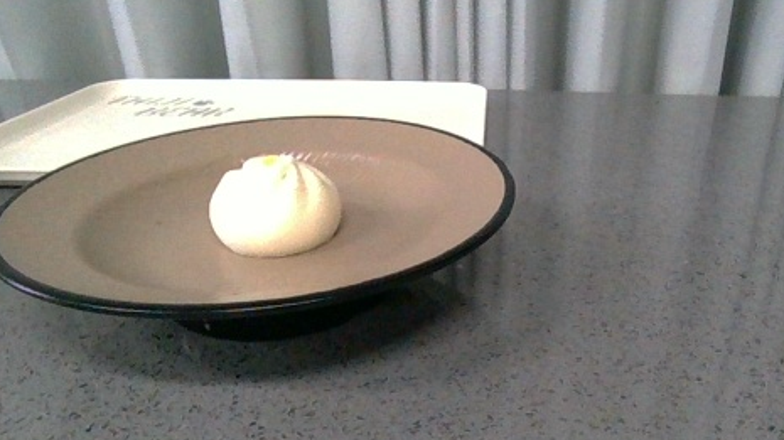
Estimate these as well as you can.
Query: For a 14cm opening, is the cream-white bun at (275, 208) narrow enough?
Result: yes
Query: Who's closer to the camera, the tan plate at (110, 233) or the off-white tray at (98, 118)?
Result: The tan plate is closest.
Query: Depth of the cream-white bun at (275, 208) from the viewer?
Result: The cream-white bun at (275, 208) sits about 28.9cm away.
